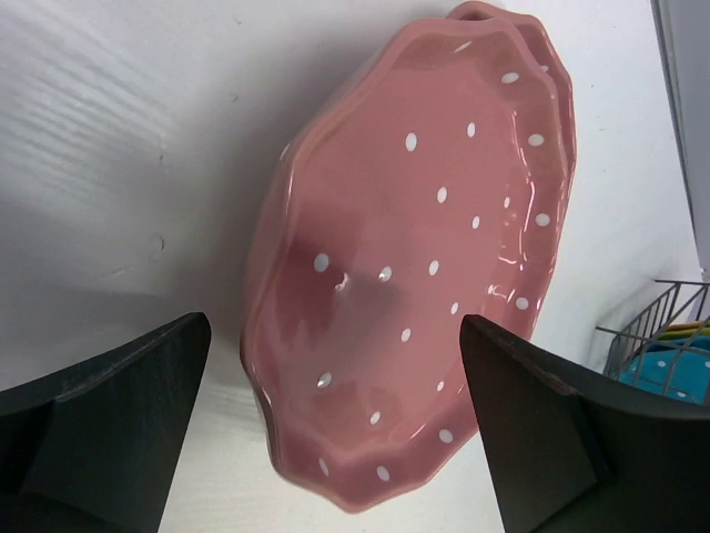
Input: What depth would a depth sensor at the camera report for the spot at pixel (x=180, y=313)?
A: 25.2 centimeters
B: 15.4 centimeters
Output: B
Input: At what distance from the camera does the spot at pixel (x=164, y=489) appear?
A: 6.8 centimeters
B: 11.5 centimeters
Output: B
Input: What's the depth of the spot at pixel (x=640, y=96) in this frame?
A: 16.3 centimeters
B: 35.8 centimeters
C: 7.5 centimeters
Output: B
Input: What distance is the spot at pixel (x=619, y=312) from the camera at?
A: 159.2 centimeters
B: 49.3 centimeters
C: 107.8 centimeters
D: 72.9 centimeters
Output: B
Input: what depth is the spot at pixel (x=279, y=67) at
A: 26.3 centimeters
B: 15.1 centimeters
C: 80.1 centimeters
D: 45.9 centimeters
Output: B
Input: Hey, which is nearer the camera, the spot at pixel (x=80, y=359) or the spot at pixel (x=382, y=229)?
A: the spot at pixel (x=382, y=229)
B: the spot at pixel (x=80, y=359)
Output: B
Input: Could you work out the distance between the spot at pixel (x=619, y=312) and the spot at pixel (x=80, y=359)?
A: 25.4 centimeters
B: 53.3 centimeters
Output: B
